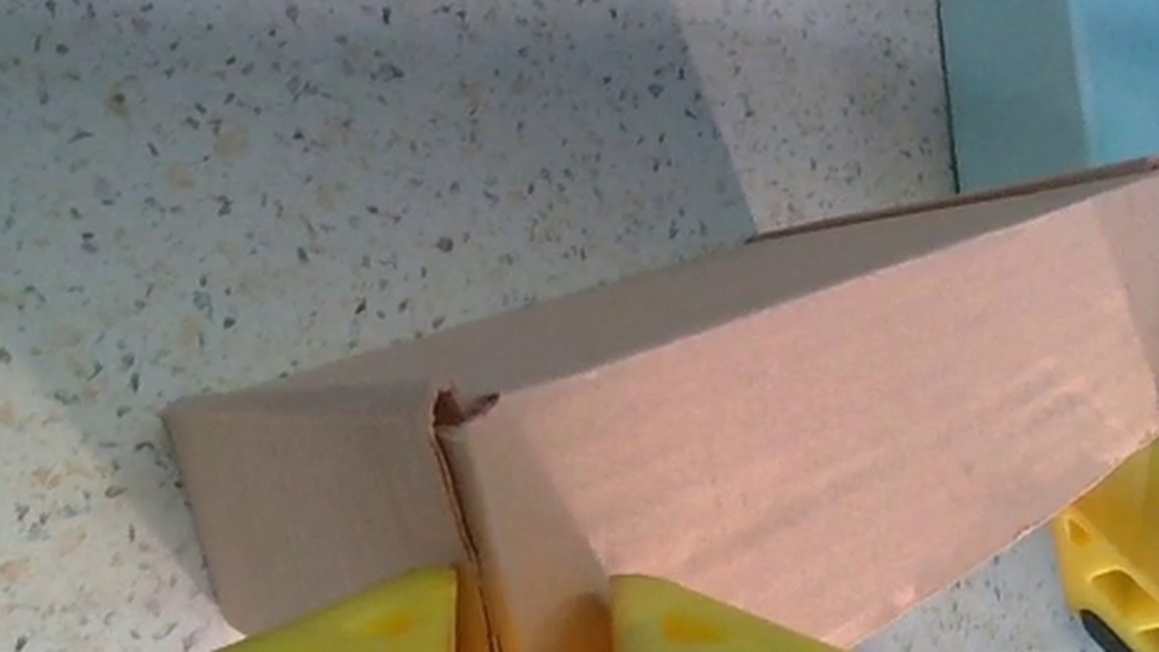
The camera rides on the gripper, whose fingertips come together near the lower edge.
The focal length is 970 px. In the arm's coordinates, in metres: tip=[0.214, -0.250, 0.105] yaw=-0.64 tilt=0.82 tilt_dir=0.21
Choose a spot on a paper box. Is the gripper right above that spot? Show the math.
Paper box: pixel (821, 429)
Where the gripper would land: (535, 630)
Offset right in the picture ≈ 0.037 m
Offset up in the picture ≈ 0.019 m
Picture right, in the arm's axes = (cos(yaw), sin(yaw)) = (cos(-0.64), sin(-0.64)) = (0.802, -0.597)
Picture up, in the arm's axes = (-sin(yaw), cos(yaw)) = (0.597, 0.802)
Move = offset right * picture right + offset up * picture up = 0.037 * (0.802, -0.597) + 0.019 * (0.597, 0.802) = (0.041, -0.007) m
Goal = tip + move = (0.214, -0.250) + (0.041, -0.007) = (0.255, -0.257) m
Length of the move = sqrt(0.041^2 + (-0.007)^2) = 0.042 m
Lined up (within 0.02 m)? 0.042 >= 0.02, so no
